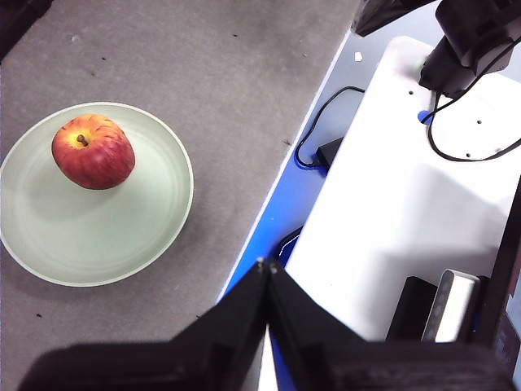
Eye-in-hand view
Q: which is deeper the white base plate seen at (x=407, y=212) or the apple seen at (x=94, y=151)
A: the white base plate
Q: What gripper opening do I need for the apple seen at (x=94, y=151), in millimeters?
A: 65mm
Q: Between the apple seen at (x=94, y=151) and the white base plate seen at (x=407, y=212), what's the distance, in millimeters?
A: 336mm
